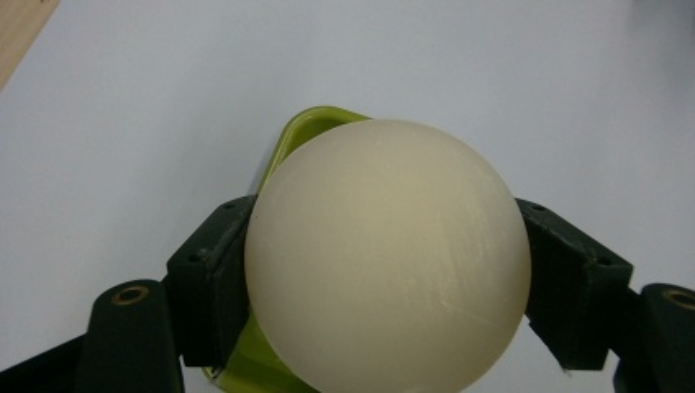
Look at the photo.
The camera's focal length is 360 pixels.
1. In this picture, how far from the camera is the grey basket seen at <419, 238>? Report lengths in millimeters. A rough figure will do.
no grey basket in view
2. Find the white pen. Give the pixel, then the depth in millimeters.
white pen not visible
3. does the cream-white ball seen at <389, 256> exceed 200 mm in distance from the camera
no
